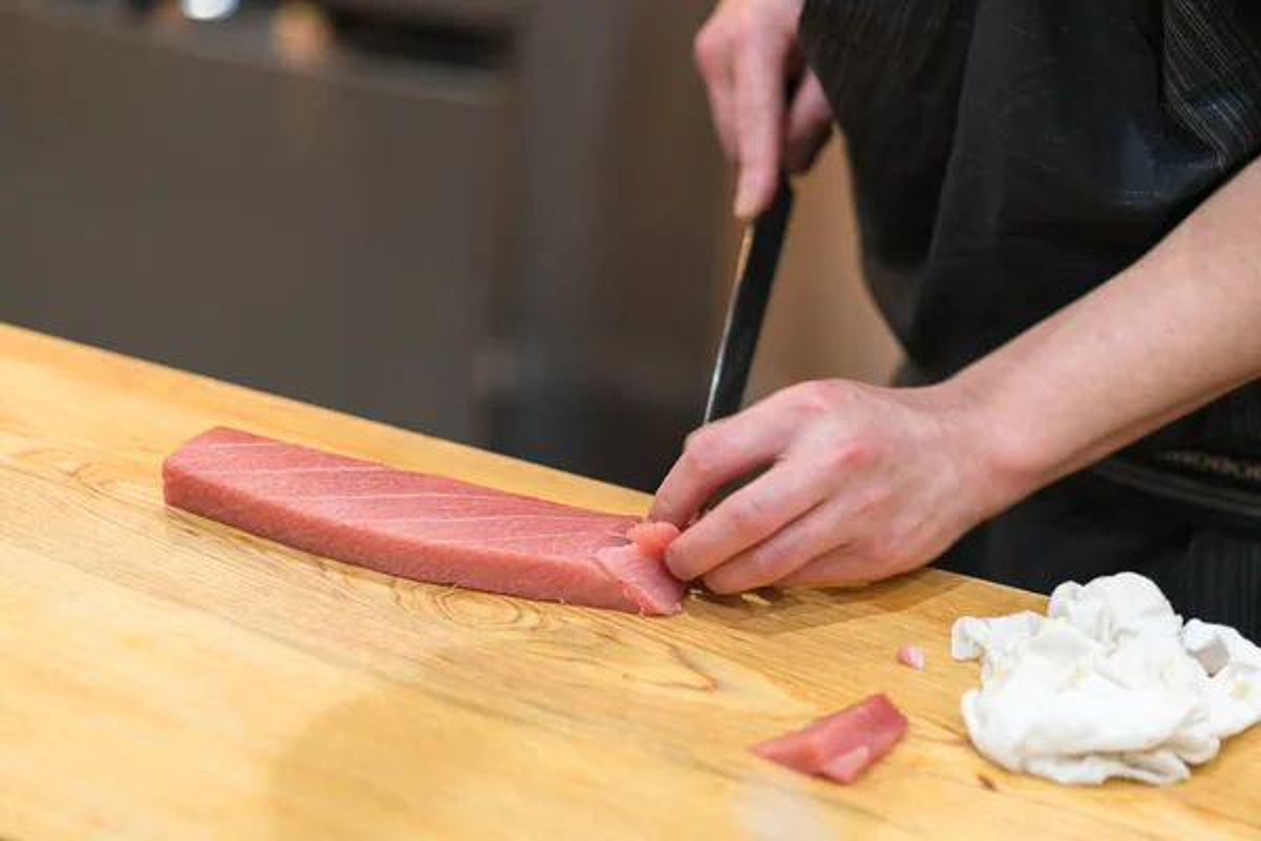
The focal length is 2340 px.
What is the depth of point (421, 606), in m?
0.90
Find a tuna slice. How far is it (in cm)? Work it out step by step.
Pixel: (423, 524)
Opposite edges: (162, 465), (684, 587)
Apparent size = √((684 − 162)² + (587 − 465)²) = 536 px
Physical size ≈ 21.3 cm
Depth = focal length × physical size / apparent size = 2340 × 21.3 / 536 = 93.0 cm
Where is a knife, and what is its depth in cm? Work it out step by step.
Pixel: (749, 303)
Opposite edges: (715, 419), (782, 171)
Apparent size = √((782 − 715)² + (419 − 171)²) = 257 px
Physical size ≈ 11.4 cm
Depth = focal length × physical size / apparent size = 2340 × 11.4 / 257 = 103.8 cm
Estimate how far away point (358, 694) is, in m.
0.84
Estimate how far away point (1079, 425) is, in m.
0.90
